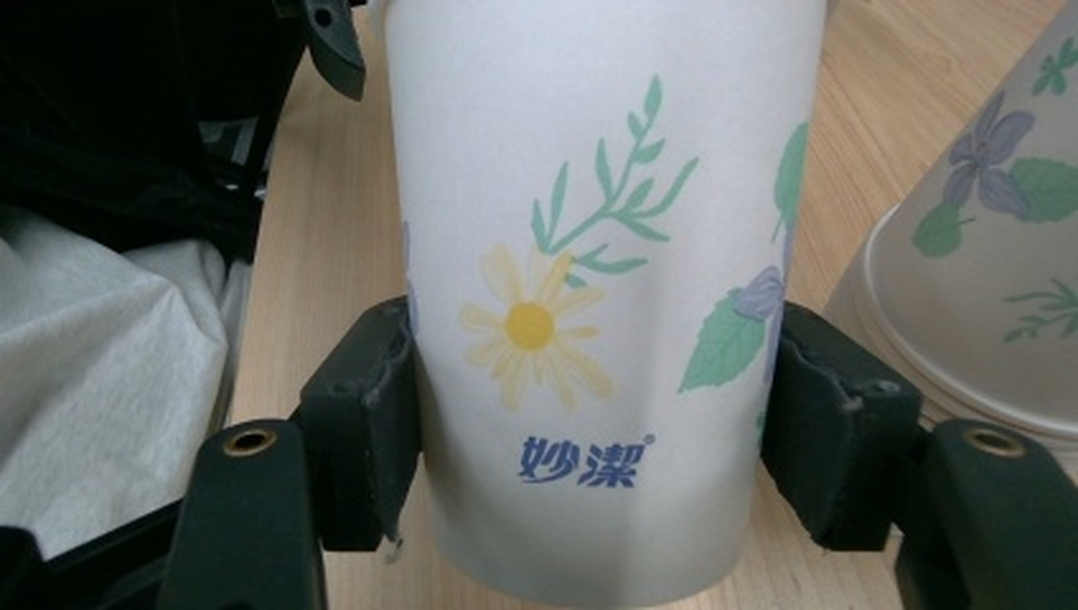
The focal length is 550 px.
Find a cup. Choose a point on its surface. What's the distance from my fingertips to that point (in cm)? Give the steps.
Where the fingertips would meet: pixel (581, 336), depth ~ 11.2 cm
Cup: pixel (598, 278), depth ~ 6.2 cm
Forward = object depth - fingertip depth = 6.2 - 11.2 = -5.0 cm
Right of the fingertips ~ -0.2 cm
Down from the fingertips ~ -0.9 cm
Distance = sqrt(forward**2 + right**2 + down**2) = sqrt((-5.0)**2 + (-0.2)**2 + (-0.9)**2) = 5.1 cm
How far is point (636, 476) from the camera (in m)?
0.070
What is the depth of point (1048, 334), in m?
0.101
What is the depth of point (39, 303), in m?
0.250
